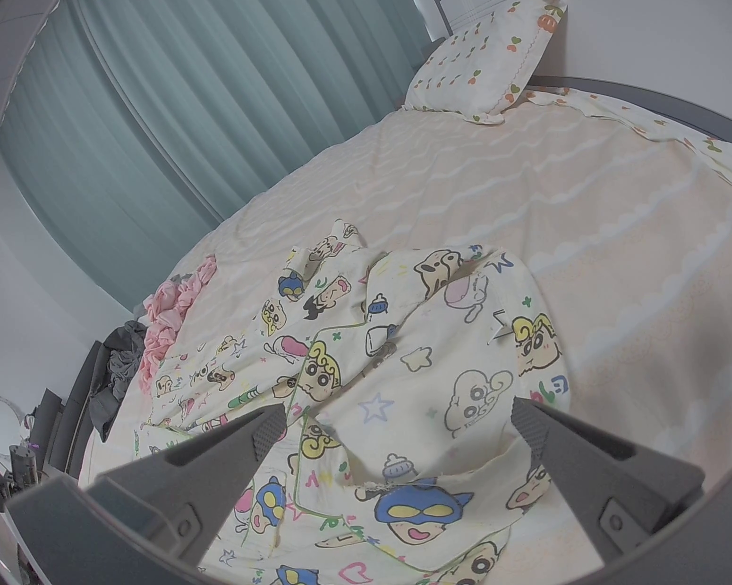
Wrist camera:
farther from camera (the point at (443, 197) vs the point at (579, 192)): point at (443, 197)
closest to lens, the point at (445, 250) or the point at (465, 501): point at (465, 501)
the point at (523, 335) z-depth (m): 0.135
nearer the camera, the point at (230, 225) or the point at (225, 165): point at (230, 225)
